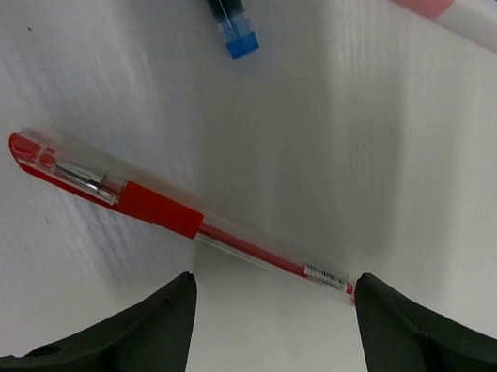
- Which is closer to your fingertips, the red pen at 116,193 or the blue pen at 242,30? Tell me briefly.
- Looks like the red pen.
